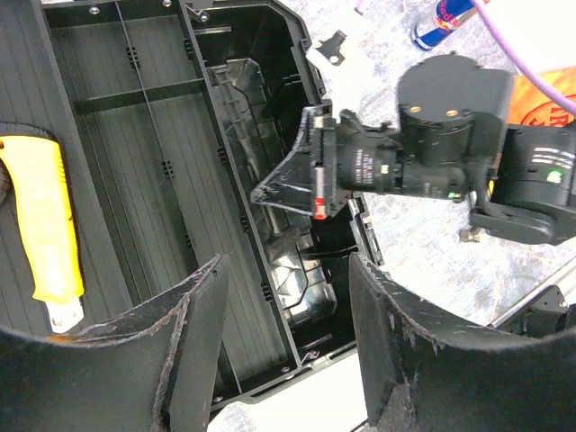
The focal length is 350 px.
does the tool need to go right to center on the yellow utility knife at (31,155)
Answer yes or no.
no
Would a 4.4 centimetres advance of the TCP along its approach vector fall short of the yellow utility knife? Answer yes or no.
yes
